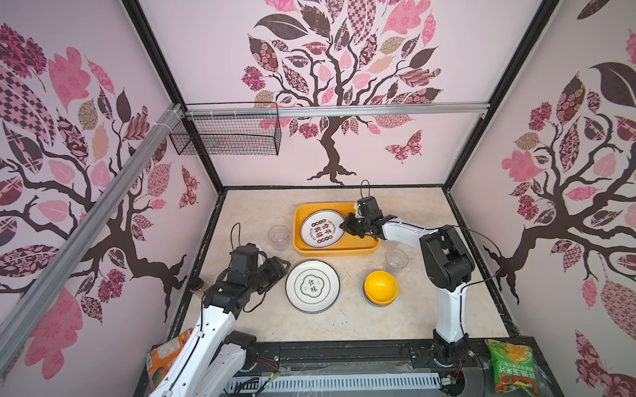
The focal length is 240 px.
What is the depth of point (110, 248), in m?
0.639
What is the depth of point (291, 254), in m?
0.996
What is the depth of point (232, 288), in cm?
54.8
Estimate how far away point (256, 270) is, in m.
0.626
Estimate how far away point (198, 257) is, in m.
1.054
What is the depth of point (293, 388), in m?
0.717
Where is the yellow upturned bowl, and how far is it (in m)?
(380, 288), 0.873 m
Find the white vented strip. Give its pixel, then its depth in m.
(228, 384), 0.721 m
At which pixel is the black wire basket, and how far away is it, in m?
(193, 135), 0.988 m
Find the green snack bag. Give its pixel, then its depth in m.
(514, 369), 0.702 m
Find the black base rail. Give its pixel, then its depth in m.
(414, 356), 0.754 m
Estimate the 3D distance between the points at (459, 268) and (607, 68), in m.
0.591
